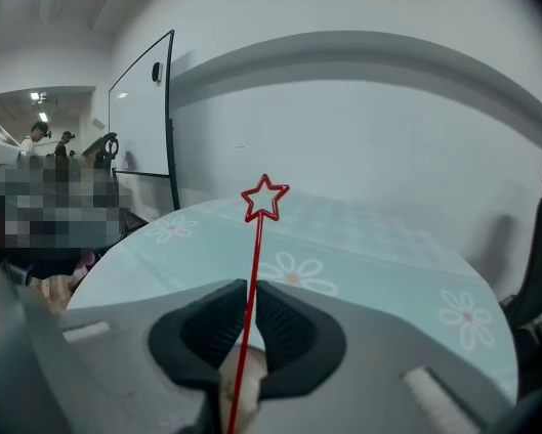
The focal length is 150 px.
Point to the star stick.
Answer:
(256, 251)

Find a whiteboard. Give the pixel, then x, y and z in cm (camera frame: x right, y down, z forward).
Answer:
(140,118), at (-84.5, -64.6, 69.1)

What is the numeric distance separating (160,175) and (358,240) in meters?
1.032

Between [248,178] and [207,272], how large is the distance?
2.346 feet

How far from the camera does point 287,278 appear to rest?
0.283 m

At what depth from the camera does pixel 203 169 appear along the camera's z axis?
101.9cm

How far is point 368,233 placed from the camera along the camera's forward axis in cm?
44.1

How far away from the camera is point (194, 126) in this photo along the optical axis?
916 millimetres

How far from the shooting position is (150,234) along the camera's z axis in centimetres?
36.6

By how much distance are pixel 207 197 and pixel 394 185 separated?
115.4 centimetres

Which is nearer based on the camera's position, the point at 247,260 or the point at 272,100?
the point at 247,260

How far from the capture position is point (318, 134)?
2.214 ft

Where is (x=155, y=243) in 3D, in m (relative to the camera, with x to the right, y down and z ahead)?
(-0.297, 0.073, 0.337)

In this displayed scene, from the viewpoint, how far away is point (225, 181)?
0.978m

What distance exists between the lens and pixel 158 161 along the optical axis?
748 millimetres

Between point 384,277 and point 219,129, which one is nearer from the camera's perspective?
point 384,277

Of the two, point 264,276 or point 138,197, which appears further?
point 138,197

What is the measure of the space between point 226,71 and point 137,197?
6.205 ft

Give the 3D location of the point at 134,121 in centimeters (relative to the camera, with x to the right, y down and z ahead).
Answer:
(-95.1, -67.0, 72.7)
